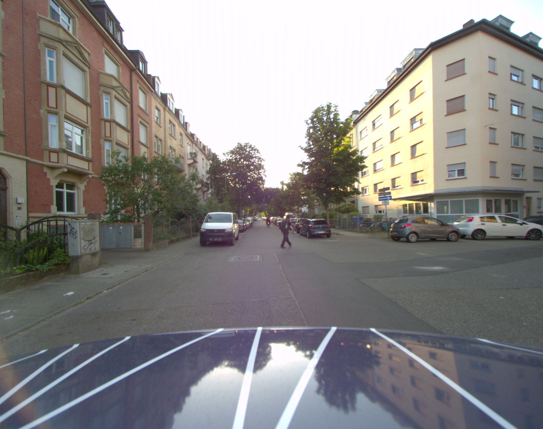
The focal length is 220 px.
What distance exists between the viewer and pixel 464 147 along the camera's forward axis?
62.6 ft

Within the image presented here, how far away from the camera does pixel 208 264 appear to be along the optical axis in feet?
25.6

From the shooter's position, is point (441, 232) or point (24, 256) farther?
point (441, 232)

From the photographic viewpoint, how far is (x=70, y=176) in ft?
41.5

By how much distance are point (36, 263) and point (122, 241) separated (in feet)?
16.9

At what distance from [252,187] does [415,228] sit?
26171 millimetres

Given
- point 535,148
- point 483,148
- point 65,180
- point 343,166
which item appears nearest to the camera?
point 65,180

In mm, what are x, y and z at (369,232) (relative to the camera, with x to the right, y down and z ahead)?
(8676, 1596, 20139)

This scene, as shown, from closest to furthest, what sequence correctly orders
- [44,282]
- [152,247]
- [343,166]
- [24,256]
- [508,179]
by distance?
1. [24,256]
2. [44,282]
3. [152,247]
4. [343,166]
5. [508,179]

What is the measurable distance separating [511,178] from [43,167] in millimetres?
33971

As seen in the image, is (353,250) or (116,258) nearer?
(116,258)

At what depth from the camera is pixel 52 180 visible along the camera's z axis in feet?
37.6

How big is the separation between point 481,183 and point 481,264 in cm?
1525

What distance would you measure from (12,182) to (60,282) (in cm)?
806

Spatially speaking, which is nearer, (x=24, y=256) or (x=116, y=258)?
(x=24, y=256)

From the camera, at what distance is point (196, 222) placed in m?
20.8

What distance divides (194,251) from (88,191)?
9461 mm

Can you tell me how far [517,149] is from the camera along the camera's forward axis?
20613mm

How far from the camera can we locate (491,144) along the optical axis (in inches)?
744

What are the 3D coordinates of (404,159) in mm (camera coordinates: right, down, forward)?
(14154, -5836, 24348)

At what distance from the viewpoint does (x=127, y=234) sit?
10073 millimetres

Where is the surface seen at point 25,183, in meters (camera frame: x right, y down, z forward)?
(-11.92, -1.52, 10.00)

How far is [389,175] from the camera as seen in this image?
27.2 m
